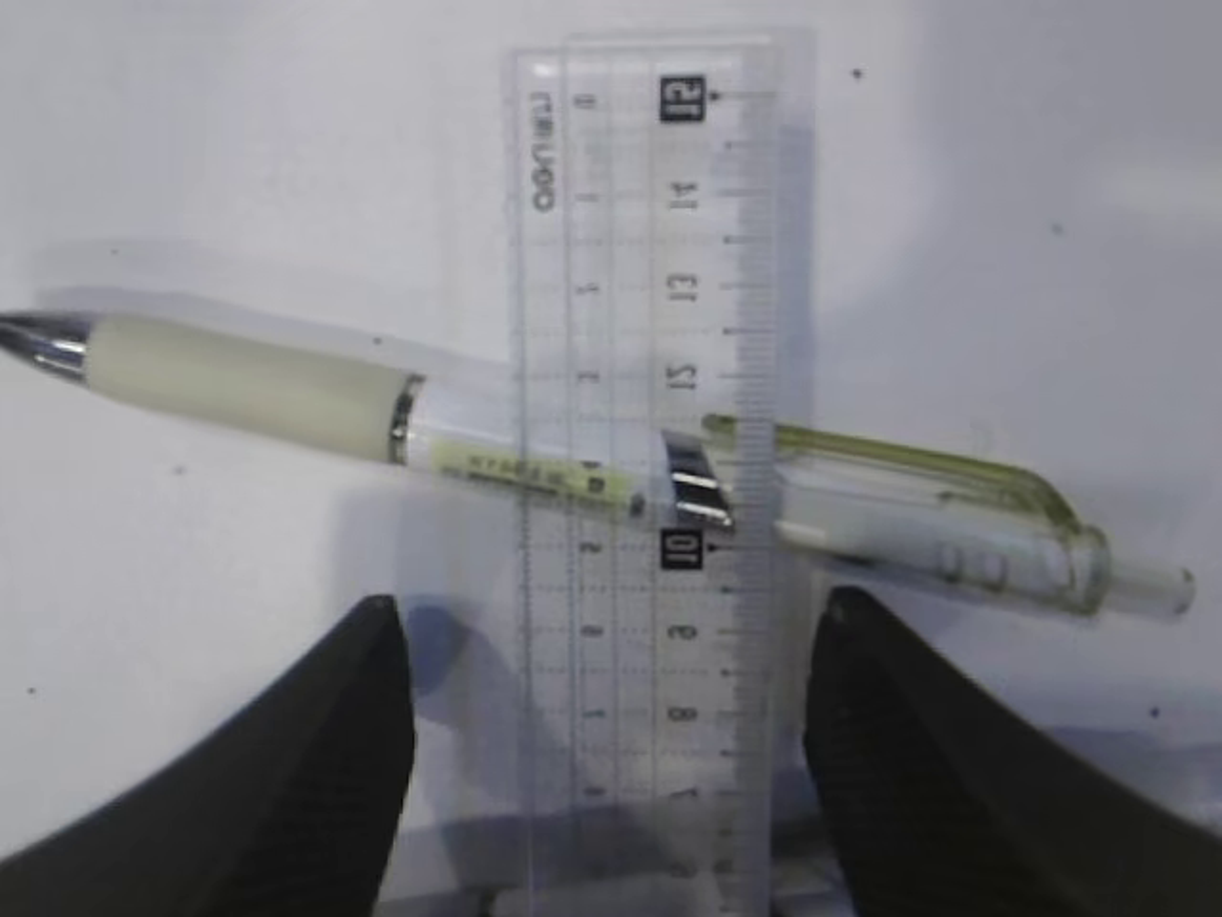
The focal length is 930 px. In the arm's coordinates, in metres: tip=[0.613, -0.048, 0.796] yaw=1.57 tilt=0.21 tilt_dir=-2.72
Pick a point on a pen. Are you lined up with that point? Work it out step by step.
Pen: pixel (936, 516)
Going straight down, the gripper lands at: (605, 618)
Offset right in the picture ≈ 0.039 m
Offset up in the picture ≈ 0.016 m
Picture right, in the arm's axes = (cos(yaw), sin(yaw)) = (cos(1.57), sin(1.57)) = (0.001, 1.000)
Picture up, in the arm's axes = (-sin(yaw), cos(yaw)) = (-1.000, 0.001)
Move = offset right × picture right + offset up × picture up = 0.039 × (0.001, 1.000) + 0.016 × (-1.000, 0.001) = (-0.016, 0.039) m
New position = tip + move = (0.613, -0.048) + (-0.016, 0.039) = (0.597, -0.009) m
Length of the move = √((-0.016)² + 0.039²) = 0.042 m
Lined up (within 0.02 m)? 0.042 ≥ 0.02, so no
